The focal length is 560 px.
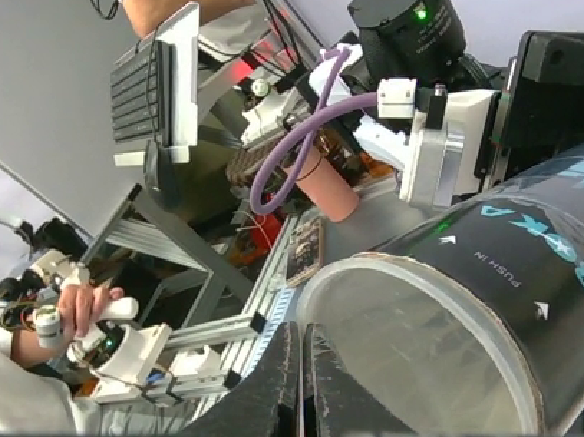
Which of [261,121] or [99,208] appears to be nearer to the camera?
[261,121]

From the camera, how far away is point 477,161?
320 millimetres

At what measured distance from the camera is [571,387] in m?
0.128

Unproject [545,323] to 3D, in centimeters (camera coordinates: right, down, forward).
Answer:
(5.9, 2.4, 12.7)

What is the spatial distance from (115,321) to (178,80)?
533 mm

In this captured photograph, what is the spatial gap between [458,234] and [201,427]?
3.65 inches

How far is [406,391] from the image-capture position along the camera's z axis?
15.8 centimetres

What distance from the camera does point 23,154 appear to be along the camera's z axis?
83.20 inches

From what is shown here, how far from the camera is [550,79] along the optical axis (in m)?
0.285

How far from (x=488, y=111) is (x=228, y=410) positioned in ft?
0.884

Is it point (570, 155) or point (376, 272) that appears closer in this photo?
point (376, 272)

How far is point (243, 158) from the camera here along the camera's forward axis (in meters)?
2.003

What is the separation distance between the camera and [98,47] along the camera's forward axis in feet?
7.770

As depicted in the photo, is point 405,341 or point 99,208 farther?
point 99,208

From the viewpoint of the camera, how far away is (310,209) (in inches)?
42.25

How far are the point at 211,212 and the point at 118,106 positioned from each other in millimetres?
2505

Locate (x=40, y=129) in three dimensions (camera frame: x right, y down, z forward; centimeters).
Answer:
(-94.7, -33.3, 216.8)

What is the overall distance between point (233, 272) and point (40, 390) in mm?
1591

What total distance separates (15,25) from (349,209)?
6.017ft

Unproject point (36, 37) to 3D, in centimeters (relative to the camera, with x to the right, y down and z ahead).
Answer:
(-98.3, -69.3, 223.5)

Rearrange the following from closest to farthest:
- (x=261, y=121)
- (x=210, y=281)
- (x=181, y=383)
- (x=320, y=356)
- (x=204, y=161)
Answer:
1. (x=320, y=356)
2. (x=181, y=383)
3. (x=261, y=121)
4. (x=210, y=281)
5. (x=204, y=161)

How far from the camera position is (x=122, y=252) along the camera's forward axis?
9.430 feet

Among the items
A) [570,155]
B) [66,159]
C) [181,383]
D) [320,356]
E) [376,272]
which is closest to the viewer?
[320,356]
